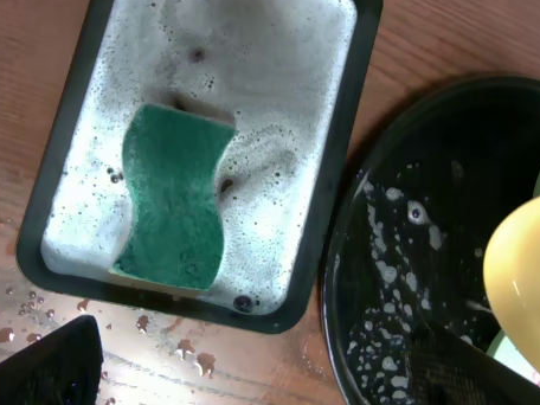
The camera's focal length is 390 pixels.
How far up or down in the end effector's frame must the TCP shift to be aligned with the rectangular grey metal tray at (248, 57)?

up 1.7 inches

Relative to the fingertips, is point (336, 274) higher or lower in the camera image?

higher

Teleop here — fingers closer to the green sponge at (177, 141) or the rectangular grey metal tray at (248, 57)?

the green sponge

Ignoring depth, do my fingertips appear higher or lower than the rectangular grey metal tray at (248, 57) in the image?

lower

